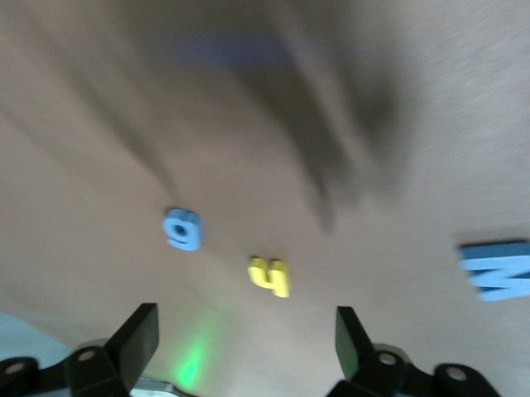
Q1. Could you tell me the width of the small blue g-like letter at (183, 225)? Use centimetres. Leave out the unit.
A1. 2.7

